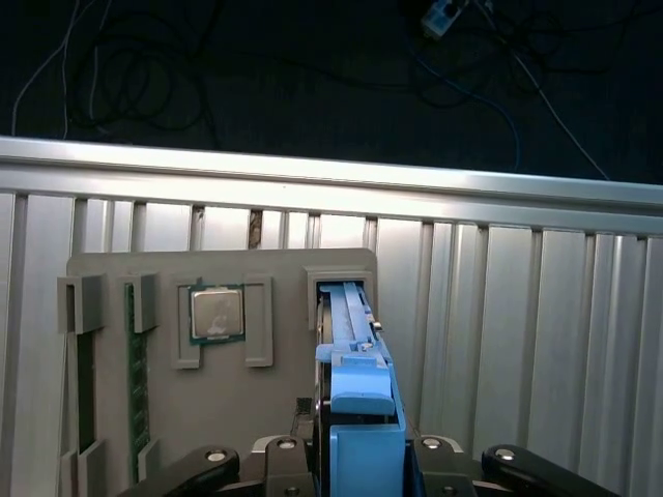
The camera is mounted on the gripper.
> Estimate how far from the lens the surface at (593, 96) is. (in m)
1.114 metres
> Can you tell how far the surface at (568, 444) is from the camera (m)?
0.291 metres
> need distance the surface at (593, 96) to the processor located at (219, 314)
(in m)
1.254 metres
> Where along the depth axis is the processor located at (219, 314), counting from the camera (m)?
0.265 metres
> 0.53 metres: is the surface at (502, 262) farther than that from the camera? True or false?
false
